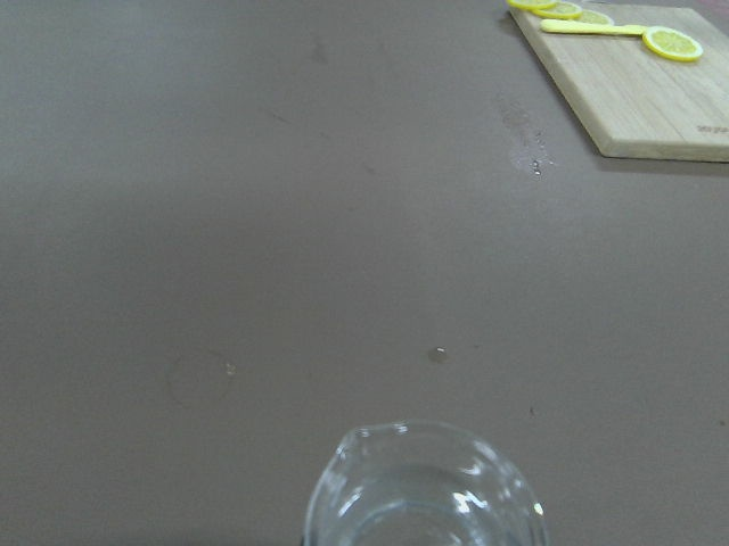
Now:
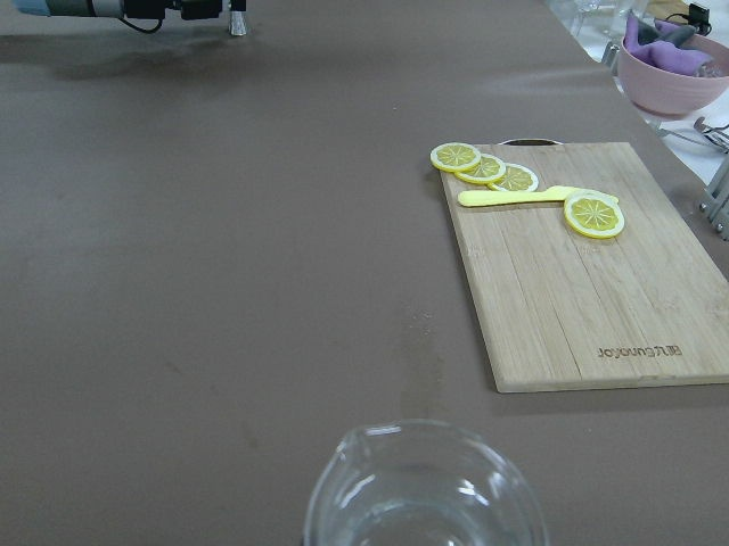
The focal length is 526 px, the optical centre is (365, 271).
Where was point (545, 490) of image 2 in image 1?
[662, 219]
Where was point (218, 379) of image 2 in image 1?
[326, 128]
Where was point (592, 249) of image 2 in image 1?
[675, 67]
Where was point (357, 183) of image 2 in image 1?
[434, 19]
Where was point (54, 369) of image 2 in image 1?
[159, 109]
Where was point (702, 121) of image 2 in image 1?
out of view
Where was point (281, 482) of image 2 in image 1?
[404, 197]
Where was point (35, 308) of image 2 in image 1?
[132, 71]
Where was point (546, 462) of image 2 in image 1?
[659, 201]
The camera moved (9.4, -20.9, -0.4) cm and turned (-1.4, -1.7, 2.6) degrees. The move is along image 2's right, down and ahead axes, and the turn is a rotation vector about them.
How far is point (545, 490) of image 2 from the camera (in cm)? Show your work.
In image 1: (662, 219)
Lens distortion: small
With the camera's turn undone = (662, 219) rotated by (1.4, 1.7, -2.6) degrees = (681, 191)
Disparity in y = 191 - 490 = -299 px
Pixels from centre = 191 - 271 = -80 px
Depth = (focal length × move down - pixels from centre × move ahead) / disparity = (526 × (-20.9) - (-80) × (-0.4)) / (-299) = (-10993.4 - 32) / (-299) = -11025.4 / (-299) = 36.9 cm
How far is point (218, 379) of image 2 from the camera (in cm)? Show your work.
In image 1: (326, 128)
Lens distortion: small
With the camera's turn undone = (326, 128) rotated by (1.4, 1.7, -2.6) degrees = (335, 116)
Disparity in y = 116 - 379 = -263 px
Pixels from centre = 116 - 271 = -155 px
Depth = (focal length × move down - pixels from centre × move ahead) / disparity = (526 × (-20.9) - (-155) × (-0.4)) / (-263) = (-10993.4 - 62) / (-263) = -11055.4 / (-263) = 42.0 cm
